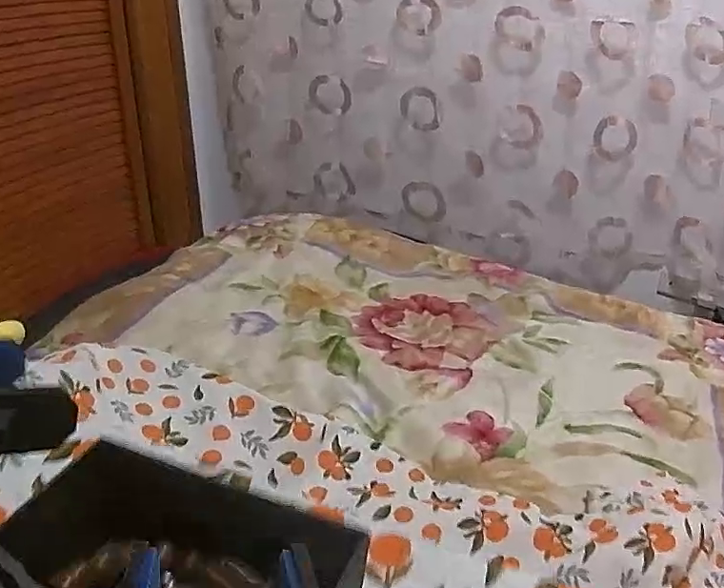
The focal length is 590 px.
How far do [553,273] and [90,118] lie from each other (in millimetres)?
1518

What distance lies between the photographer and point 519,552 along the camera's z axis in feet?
1.852

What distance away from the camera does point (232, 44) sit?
80.40 inches

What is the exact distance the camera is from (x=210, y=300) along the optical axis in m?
1.031

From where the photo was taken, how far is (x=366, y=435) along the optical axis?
755mm

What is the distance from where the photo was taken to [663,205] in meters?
1.734

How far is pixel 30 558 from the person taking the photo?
19.2 centimetres

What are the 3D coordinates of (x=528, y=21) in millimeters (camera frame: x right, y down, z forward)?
(566, -877, 1688)

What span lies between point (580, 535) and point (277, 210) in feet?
6.155

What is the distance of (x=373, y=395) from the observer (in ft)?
2.778

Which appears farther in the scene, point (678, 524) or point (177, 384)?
point (177, 384)

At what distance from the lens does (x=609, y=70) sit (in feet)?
5.423

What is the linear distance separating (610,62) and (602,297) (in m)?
0.892

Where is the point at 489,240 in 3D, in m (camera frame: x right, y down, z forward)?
(0.444, -0.194, 2.012)

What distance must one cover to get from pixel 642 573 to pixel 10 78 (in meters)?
1.157

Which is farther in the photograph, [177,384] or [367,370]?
[367,370]

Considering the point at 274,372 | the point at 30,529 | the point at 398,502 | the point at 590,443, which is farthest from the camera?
the point at 274,372

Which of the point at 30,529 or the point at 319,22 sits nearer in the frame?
the point at 30,529

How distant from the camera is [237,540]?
0.217 meters

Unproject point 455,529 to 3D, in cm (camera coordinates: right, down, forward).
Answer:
(10.9, 24.3, 58.9)

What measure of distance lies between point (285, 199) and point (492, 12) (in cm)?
105.3

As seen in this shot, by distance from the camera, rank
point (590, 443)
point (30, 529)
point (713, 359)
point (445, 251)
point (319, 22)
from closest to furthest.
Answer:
point (30, 529) < point (590, 443) < point (713, 359) < point (445, 251) < point (319, 22)

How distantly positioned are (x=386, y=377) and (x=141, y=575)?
809 millimetres
